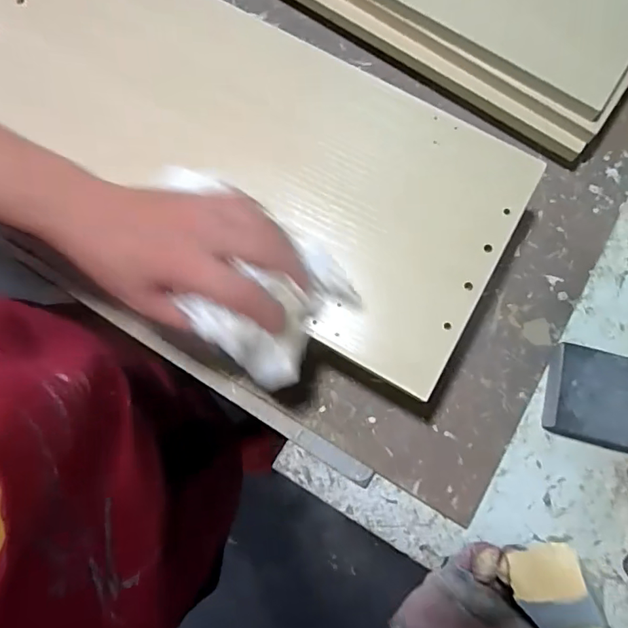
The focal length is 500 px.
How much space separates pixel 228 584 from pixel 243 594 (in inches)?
1.62

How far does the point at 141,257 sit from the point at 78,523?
0.14 m

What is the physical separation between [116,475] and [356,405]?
0.633 feet

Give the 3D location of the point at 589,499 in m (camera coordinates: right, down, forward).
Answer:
(0.220, 0.148, 0.388)

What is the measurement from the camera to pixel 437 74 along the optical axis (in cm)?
43.1

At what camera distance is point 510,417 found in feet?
1.28

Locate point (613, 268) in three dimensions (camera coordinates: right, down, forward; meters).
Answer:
(0.271, -0.041, 0.426)

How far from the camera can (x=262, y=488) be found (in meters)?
1.25

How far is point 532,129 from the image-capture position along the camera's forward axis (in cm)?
41.4

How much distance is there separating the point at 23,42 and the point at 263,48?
0.18m

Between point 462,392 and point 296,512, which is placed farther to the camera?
point 296,512

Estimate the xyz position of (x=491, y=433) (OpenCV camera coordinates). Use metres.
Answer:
(0.141, 0.094, 0.387)

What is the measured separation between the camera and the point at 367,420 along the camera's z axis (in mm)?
394

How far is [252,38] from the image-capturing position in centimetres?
37.3

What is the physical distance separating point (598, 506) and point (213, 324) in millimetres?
334

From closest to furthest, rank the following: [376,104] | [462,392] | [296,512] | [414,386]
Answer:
[414,386]
[376,104]
[462,392]
[296,512]

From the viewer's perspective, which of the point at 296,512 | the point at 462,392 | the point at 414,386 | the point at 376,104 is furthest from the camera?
the point at 296,512

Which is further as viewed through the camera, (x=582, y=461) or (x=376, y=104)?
(x=582, y=461)

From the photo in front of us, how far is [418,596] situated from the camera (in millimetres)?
303

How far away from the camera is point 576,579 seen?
23.8 cm

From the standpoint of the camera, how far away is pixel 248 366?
0.30 meters

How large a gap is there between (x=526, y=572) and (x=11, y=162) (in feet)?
1.16

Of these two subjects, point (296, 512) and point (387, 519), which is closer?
point (387, 519)
